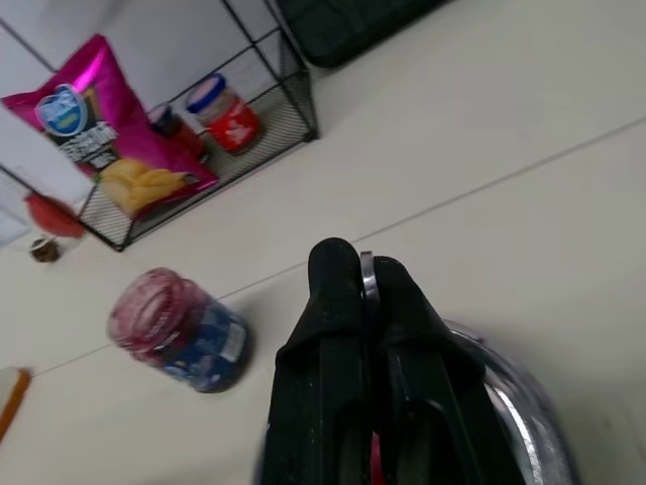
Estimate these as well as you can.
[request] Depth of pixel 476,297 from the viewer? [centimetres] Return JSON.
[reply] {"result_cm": 21.2}
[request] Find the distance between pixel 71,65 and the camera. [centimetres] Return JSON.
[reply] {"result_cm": 38.8}
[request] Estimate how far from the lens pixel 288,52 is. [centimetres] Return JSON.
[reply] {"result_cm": 53.2}
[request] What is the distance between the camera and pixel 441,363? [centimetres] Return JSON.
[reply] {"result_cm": 6.4}
